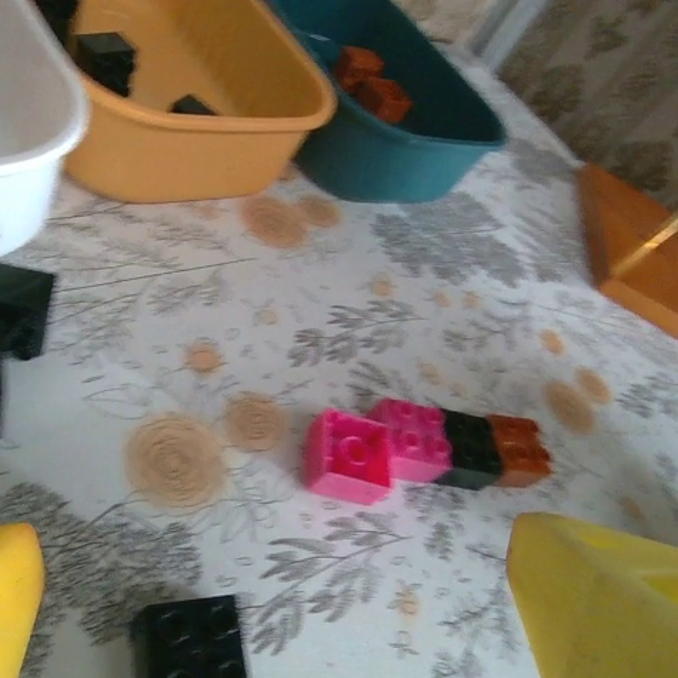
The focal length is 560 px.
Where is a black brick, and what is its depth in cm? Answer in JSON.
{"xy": [190, 643], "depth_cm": 16.9}
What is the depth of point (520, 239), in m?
0.458
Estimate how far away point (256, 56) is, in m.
0.364
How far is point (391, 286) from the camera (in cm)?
35.0
